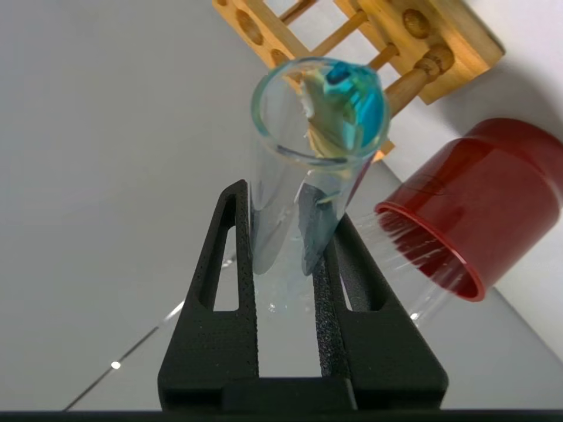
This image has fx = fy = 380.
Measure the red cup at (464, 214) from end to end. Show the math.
Physical size ≈ 11.4 cm
Edges: (416, 265), (545, 131)
Apparent size = √((545 − 416)² + (265 − 131)²) = 186 px
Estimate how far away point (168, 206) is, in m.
0.415
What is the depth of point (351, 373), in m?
0.068
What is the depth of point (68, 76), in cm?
41.1
